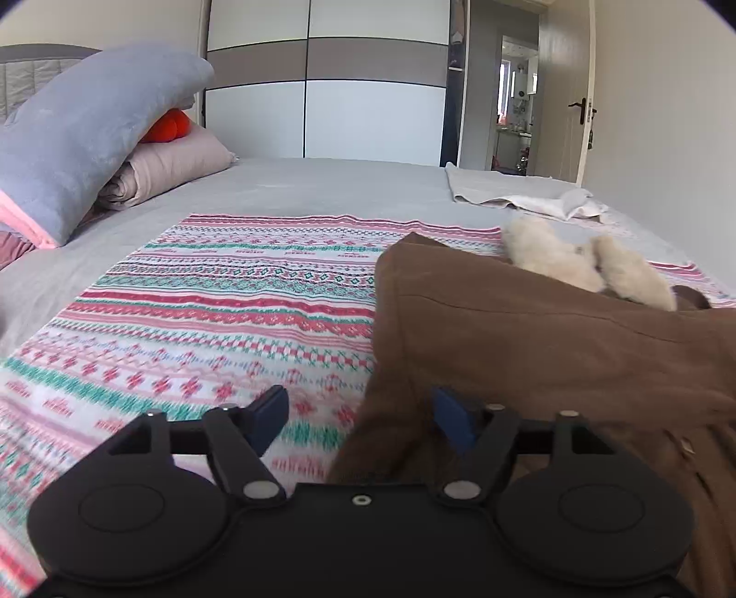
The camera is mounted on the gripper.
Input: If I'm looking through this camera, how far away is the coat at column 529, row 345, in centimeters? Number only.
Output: 22.7
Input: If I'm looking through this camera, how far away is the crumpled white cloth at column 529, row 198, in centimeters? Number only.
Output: 74.0
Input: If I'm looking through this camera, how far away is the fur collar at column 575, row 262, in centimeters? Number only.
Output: 34.0
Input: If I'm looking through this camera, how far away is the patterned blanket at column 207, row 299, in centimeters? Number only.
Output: 32.9
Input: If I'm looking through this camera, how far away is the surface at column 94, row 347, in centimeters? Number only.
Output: 24.5
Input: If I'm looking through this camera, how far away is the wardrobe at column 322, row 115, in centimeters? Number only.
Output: 184.0
